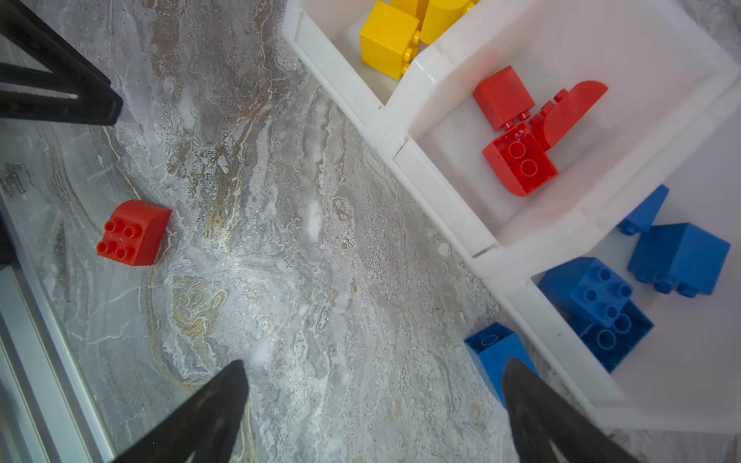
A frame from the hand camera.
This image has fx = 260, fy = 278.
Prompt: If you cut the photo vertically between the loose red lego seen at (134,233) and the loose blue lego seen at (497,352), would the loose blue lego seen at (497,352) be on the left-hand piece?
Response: no

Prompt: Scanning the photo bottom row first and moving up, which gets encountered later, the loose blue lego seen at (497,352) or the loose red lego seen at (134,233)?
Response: the loose red lego

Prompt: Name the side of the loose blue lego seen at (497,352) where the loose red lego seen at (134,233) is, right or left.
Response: left

